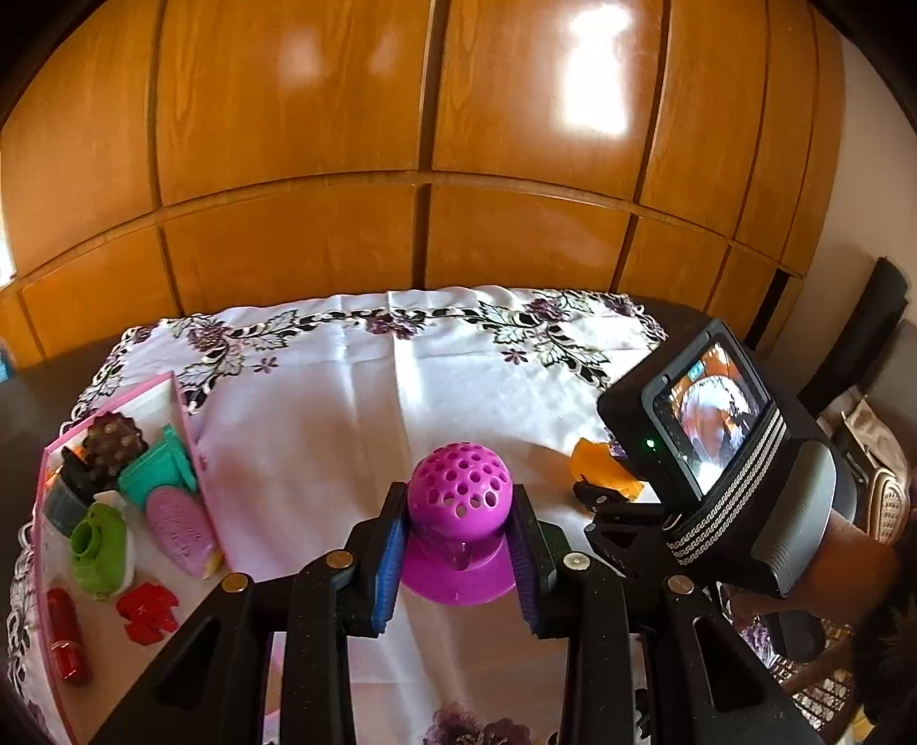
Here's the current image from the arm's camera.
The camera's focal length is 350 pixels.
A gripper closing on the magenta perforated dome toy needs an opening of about 2.7 centimetres.
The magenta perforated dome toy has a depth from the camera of 9.7 centimetres.
